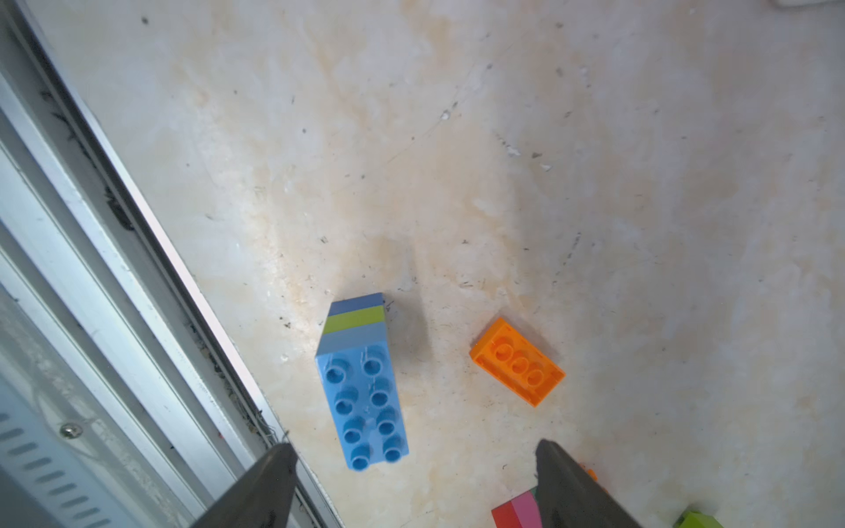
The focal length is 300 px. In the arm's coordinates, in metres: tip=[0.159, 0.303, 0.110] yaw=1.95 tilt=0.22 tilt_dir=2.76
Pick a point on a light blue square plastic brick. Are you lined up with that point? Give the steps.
Light blue square plastic brick: pixel (353, 354)
Going straight down, the gripper lands at: (394, 316)
Offset right in the picture: about -0.022 m
Offset up in the picture: about 0.007 m, after correcting for the viewing angle (in raw pixels, the point is below the landing spot)
Picture right, in the arm's axes = (cos(yaw), sin(yaw)) = (cos(1.95), sin(1.95)) = (-0.370, 0.929)
Picture up, in the arm's axes = (-sin(yaw), cos(yaw)) = (-0.929, -0.370)
Move = offset right * picture right + offset up * picture up = -0.022 * (-0.370, 0.929) + 0.007 * (-0.929, -0.370) = (0.002, -0.023) m
New position = tip + move = (0.159, 0.303) + (0.002, -0.023) = (0.161, 0.280) m
Length of the move = sqrt(0.002^2 + (-0.023)^2) = 0.023 m
Lined up (within 0.02 m)? 0.023 >= 0.02, so no
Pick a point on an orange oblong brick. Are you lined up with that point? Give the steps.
Orange oblong brick: pixel (503, 353)
Going straight down, the gripper lands at: (394, 316)
Offset right in the picture: about 0.072 m
Offset up in the picture: about -0.027 m
Picture right, in the arm's axes = (cos(yaw), sin(yaw)) = (cos(1.95), sin(1.95)) = (-0.370, 0.929)
Picture up, in the arm's axes = (-sin(yaw), cos(yaw)) = (-0.929, -0.370)
Move = offset right * picture right + offset up * picture up = 0.072 * (-0.370, 0.929) + (-0.027) * (-0.929, -0.370) = (-0.002, 0.077) m
New position = tip + move = (0.159, 0.303) + (-0.002, 0.077) = (0.157, 0.380) m
Length of the move = sqrt((-0.002)^2 + 0.077^2) = 0.077 m
Lined up (within 0.02 m)? 0.077 >= 0.02, so no
